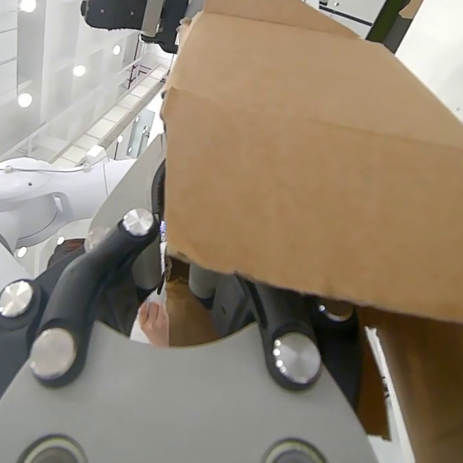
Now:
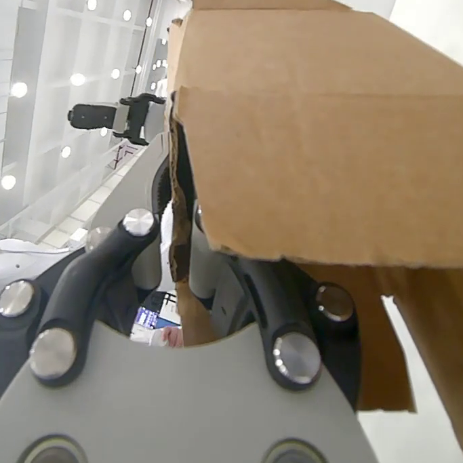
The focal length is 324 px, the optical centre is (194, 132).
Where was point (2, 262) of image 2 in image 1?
[14, 180]
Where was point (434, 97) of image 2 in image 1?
moved
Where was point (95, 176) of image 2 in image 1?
[109, 95]
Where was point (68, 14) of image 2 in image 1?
out of view
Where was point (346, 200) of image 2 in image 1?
moved
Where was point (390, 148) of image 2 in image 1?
moved
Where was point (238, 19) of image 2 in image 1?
moved
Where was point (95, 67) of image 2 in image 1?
out of view
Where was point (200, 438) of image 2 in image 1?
on the gripper
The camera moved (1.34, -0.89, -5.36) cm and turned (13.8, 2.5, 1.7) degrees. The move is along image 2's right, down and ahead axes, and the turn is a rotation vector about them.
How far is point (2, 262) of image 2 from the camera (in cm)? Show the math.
Same point in image 1: (14, 180)
Lens distortion: too large to triangulate
Depth by eye ~ 48.7 cm
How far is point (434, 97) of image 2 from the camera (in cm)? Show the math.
Same point in image 1: it moved, so can't triangulate
Depth by eye ~ 7.3 cm
